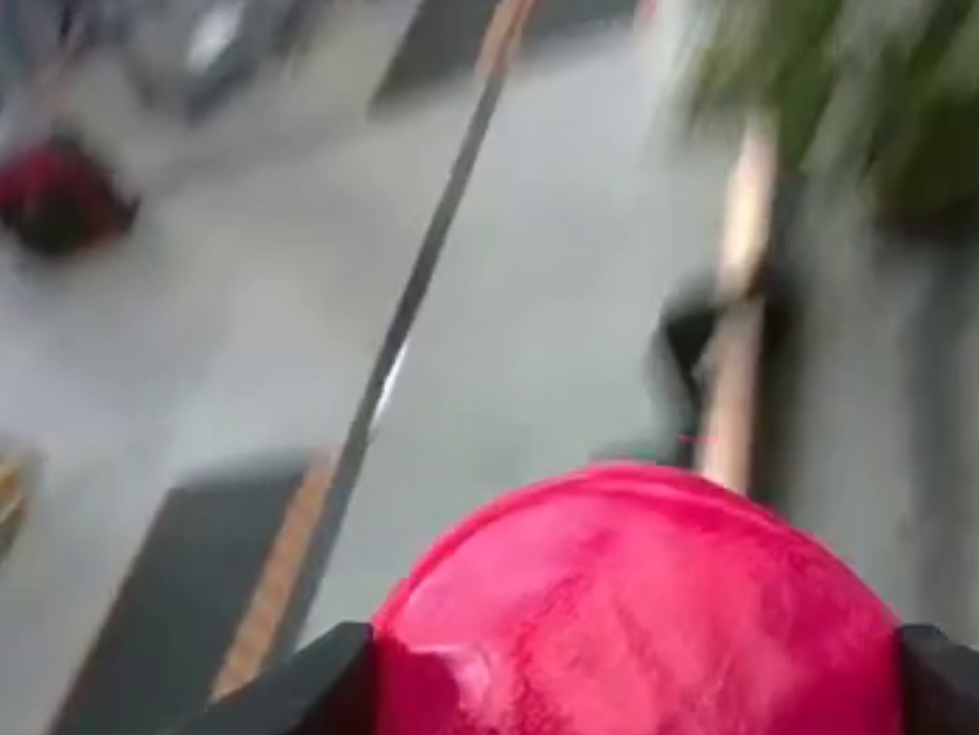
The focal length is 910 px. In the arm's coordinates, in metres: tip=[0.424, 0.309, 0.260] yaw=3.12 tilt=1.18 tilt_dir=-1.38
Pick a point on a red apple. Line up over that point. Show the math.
Red apple: at (626, 727)
Where the gripper would land: (636, 666)
Error right in the picture ≈ 0.002 m
Error up in the picture ≈ -0.016 m
Picture right, in the arm's axes = (cos(yaw), sin(yaw)) = (cos(3.12), sin(3.12)) = (-1.000, 0.022)
Picture up, in the arm's axes = (-sin(yaw), cos(yaw)) = (-0.022, -1.000)
Move = error right · picture right + error up · picture up = 0.002 · (-1.000, 0.022) + (-0.016) · (-0.022, -1.000) = (-0.002, 0.016) m
New position = tip + move = (0.424, 0.309) + (-0.002, 0.016) = (0.422, 0.325) m
Distance to move = √((-0.002)² + 0.016²) = 0.016 m
Lined up before moving (within 0.02 m)? 0.016 < 0.02, so yes
